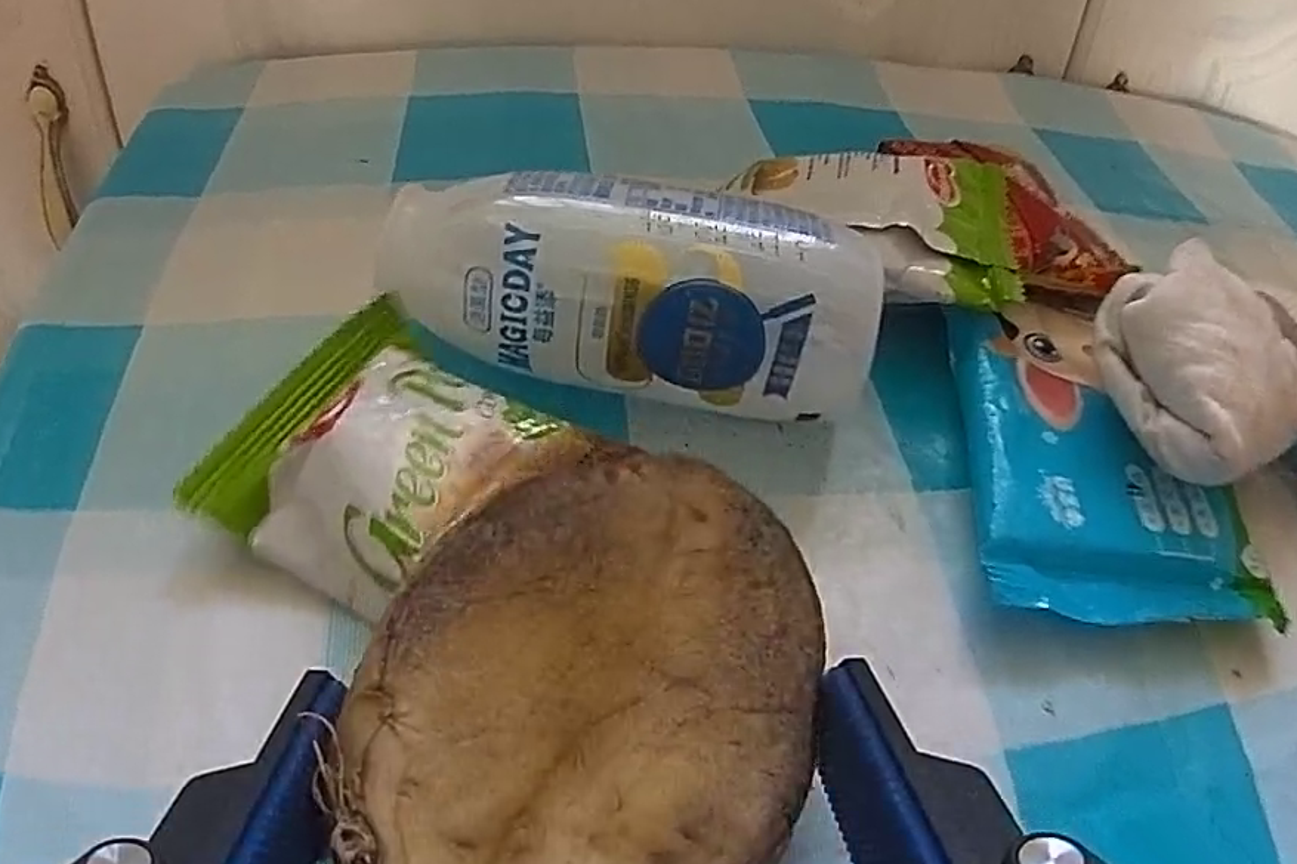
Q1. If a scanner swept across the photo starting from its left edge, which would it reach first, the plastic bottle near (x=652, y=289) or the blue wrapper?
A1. the plastic bottle

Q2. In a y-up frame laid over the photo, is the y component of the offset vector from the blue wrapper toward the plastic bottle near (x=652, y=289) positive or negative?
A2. positive

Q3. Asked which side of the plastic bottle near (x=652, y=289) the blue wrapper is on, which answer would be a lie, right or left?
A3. left

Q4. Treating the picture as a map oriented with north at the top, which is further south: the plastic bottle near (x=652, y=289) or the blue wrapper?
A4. the blue wrapper

